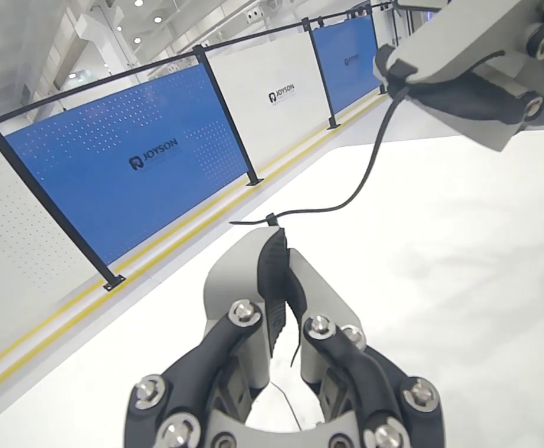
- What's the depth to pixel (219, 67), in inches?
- 95.2 in
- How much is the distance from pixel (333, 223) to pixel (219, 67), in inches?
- 95.9 in
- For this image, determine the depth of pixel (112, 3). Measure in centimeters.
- 421.7 cm
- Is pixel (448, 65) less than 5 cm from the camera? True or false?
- false
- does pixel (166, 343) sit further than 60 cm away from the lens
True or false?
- false
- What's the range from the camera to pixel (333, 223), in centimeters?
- 42.0 cm
